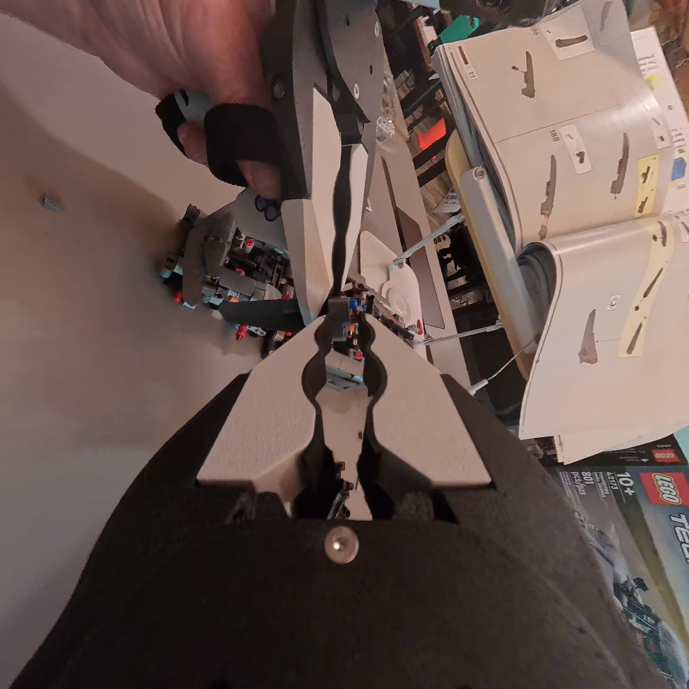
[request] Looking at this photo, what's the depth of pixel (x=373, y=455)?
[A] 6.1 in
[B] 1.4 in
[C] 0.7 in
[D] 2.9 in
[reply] D
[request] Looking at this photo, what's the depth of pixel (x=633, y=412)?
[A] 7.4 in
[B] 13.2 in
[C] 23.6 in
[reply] B
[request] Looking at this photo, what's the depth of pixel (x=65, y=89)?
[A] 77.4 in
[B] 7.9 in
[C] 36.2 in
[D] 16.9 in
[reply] B
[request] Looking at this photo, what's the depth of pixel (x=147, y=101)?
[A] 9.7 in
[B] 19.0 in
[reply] A
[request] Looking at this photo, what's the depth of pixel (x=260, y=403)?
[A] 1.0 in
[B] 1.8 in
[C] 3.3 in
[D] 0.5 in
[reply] C
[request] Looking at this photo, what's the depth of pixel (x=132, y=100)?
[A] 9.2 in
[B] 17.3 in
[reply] A
